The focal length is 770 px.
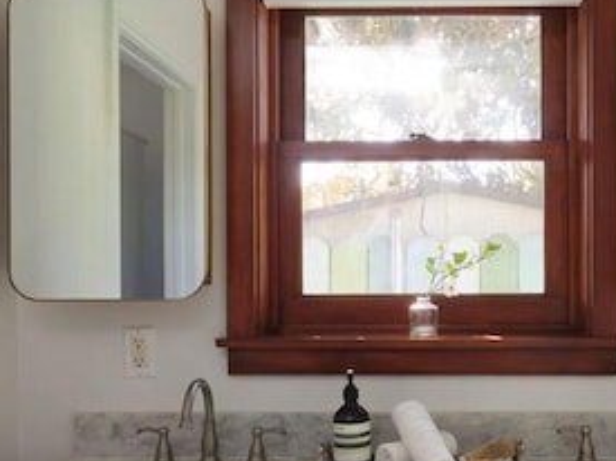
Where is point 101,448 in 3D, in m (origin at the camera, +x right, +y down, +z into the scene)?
(-0.50, 0.54, 1.99)

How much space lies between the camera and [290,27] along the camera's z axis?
6.72 ft

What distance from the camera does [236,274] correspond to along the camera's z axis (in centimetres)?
191

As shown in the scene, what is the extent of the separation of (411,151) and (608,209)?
52 centimetres

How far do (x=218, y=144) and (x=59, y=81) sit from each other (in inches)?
14.7

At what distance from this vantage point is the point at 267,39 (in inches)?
78.2

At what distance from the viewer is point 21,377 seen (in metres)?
2.02

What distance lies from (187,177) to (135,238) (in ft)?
0.60

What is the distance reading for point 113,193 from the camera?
6.11 feet

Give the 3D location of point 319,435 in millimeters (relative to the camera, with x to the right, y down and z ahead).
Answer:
(33, 503, 1887)

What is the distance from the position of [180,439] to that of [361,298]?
0.56 metres

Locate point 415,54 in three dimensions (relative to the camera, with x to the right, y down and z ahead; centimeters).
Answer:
(28, -46, 198)

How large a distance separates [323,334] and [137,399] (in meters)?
0.48

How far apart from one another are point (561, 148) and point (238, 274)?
87 centimetres

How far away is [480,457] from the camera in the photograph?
1635 mm

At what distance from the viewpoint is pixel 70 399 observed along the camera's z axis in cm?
200

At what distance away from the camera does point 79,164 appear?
1.87m

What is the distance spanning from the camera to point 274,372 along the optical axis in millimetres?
1905
